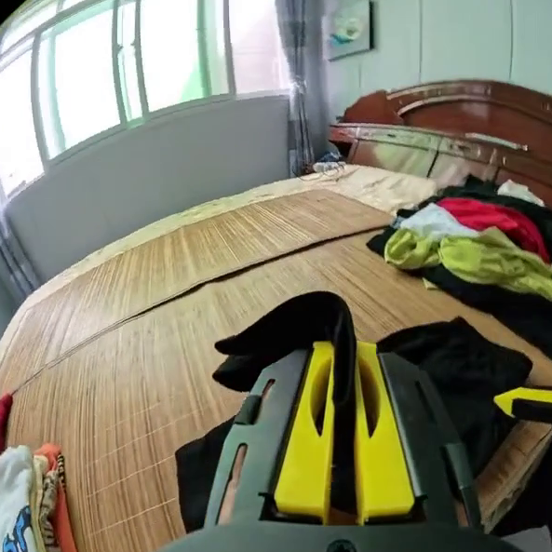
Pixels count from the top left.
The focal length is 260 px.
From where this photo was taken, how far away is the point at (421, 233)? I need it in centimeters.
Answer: Looks like 77.7 cm.
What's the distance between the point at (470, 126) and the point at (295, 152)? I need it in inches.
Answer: Straight line: 68.7 in.
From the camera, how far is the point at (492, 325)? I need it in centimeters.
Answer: The camera is 47.8 cm from the point at (492, 325).
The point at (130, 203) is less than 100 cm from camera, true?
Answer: nope
